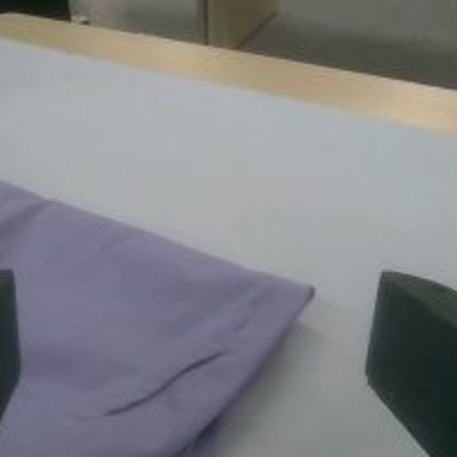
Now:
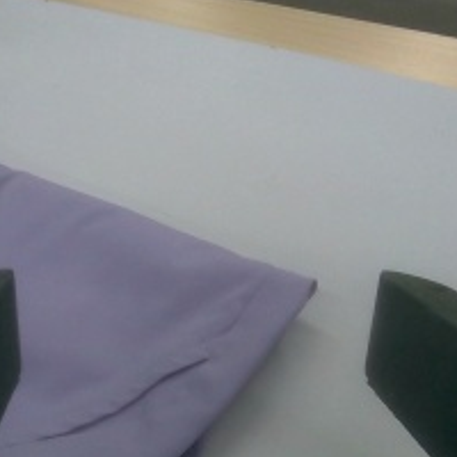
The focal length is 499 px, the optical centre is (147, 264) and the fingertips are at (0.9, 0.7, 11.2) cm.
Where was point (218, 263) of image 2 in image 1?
[227, 275]
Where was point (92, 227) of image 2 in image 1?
[115, 246]
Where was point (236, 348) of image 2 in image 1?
[247, 343]
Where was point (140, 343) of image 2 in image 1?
[161, 343]
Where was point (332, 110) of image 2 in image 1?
[325, 148]
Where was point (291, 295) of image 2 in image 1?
[292, 300]
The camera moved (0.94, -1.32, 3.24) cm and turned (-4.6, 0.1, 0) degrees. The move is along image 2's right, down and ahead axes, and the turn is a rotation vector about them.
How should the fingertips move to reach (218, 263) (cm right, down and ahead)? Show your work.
Same point in image 1: (227, 275)
Lens distortion: small
Corrected for the turn = (227, 275) rotated by (4.6, -0.1, 0) degrees = (226, 235)
Shift in y = 235 − 263 = -28 px
Pixels from centre = 235 − 264 = -29 px
Depth = (focal length × move down − pixels from centre × move ahead) ÷ shift = (499 × (-1.32) − (-29) × 3.24) ÷ (-28) = (-658.68 − (-93.96)) ÷ (-28) = -564.72 ÷ (-28) = 20.2 cm
Right of the camera = (x − centre x) × depth ÷ focal length = (218 − 147) × 20.2 ÷ 499 = 2.9 cm
Down from the camera = (y − centre y) × depth ÷ focal length = (263 − 264) × 20.2 ÷ 499 = 0.0 cm
From the fingertips = (right, down, depth) − fingertips = (2.9, 0.0, 20.2) − (0.9, 0.7, 11.2) = (2.0, -0.7, 9.0) cm
If I closed now, would that point be between the fingertips? no
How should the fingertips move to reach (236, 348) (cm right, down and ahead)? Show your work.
Same point in image 1: (247, 343)
Lens distortion: small
Corrected for the turn = (247, 343) rotated by (4.6, -0.1, 0) degrees = (245, 302)
Shift in y = 302 − 348 = -46 px
Pixels from centre = 302 − 264 = 38 px
Depth = (focal length × move down − pixels from centre × move ahead) ÷ shift = (499 × (-1.32) − 38 × 3.24) ÷ (-46) = (-658.68 − 123.12) ÷ (-46) = -781.8 ÷ (-46) = 17.0 cm
Right of the camera = (x − centre x) × depth ÷ focal length = (236 − 147) × 17.0 ÷ 499 = 3.0 cm
Down from the camera = (y − centre y) × depth ÷ focal length = (348 − 264) × 17.0 ÷ 499 = 2.9 cm
From the fingertips = (right, down, depth) − fingertips = (3.0, 2.9, 17.0) − (0.9, 0.7, 11.2) = (2.1, 2.2, 5.8) cm
If I closed now, would that point be between the fingertips? no
